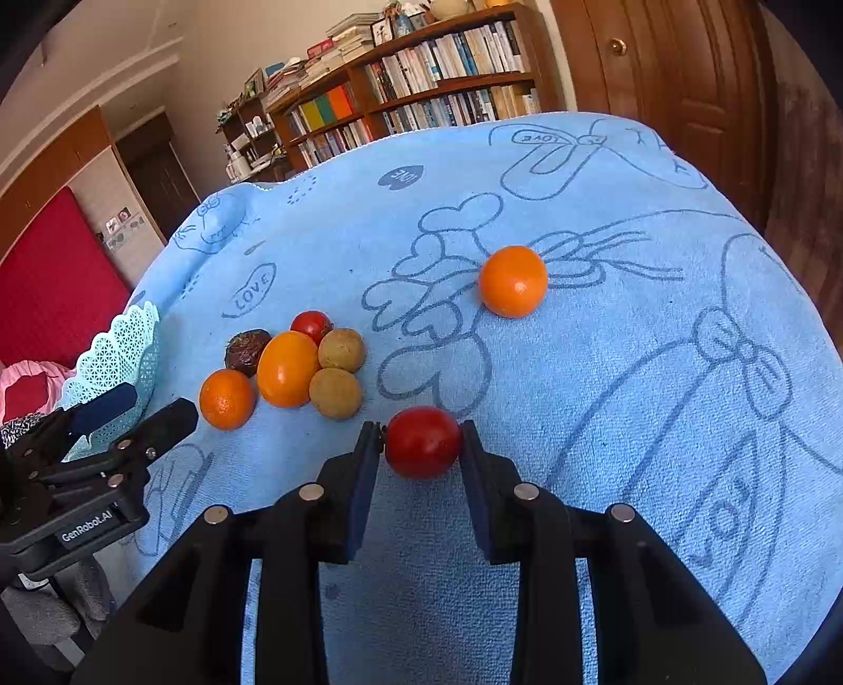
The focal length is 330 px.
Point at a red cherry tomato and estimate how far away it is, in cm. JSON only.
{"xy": [423, 441], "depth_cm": 10.6}
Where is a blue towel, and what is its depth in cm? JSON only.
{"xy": [606, 395], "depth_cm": 12.5}
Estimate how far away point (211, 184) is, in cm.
341.5
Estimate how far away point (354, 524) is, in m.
0.07
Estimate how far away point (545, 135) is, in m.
0.35
